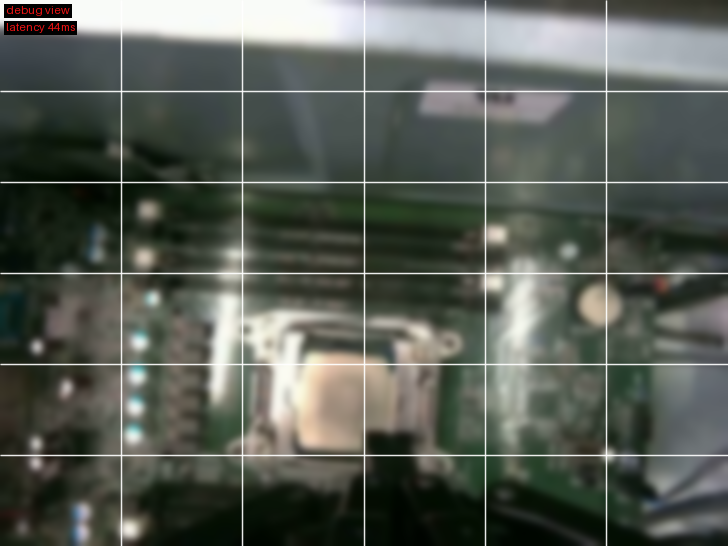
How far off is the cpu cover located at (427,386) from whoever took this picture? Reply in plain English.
Close to 20.2 centimeters.
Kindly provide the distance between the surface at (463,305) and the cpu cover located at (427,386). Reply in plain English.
~4.0 centimeters
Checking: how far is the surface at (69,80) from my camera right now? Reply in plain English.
I'd say 10.6 centimeters.
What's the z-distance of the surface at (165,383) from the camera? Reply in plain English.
20.5 centimeters, roughly.
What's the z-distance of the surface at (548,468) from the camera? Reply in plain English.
20.8 centimeters, roughly.
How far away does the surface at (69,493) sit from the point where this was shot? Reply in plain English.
20.3 centimeters from the camera.
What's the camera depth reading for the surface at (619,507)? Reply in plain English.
20.9 centimeters from the camera.
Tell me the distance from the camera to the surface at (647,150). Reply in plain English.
Depth: 12.0 centimeters.
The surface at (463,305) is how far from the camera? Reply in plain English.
The depth is 20.6 centimeters.
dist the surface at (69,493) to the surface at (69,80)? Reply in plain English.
Roughly 18.5 centimeters.
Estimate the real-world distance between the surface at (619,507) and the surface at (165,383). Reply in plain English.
~21.8 centimeters
